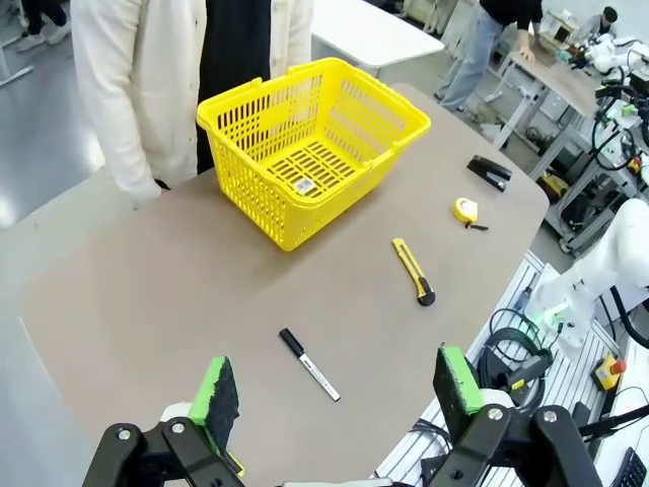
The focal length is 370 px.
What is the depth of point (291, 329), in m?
0.568
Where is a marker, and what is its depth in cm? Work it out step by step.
Pixel: (285, 334)
Opposite edges: (282, 330), (339, 399)
Size in pixels = sqrt((339 - 282)**2 + (399 - 330)**2) = 89 px
True size ~ 13.7 cm
Depth = focal length * true size / size in pixels = 370 * 13.7 / 89 = 57.0 cm
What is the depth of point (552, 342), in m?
0.814
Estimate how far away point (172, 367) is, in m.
0.491
